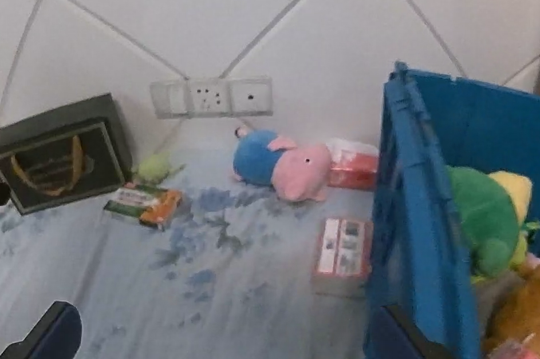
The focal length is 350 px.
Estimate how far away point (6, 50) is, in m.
0.67
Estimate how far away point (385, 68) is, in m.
0.60
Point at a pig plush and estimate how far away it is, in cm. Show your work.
Pixel: (266, 158)
Endpoints: (234, 154), (327, 177)
Size in pixels = sqrt((327 - 234)**2 + (177 - 154)**2) = 96 px
Physical size ~ 18.0 cm
Depth = focal length * physical size / size in pixels = 350 * 18.0 / 96 = 65.6 cm
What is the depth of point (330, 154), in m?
0.61
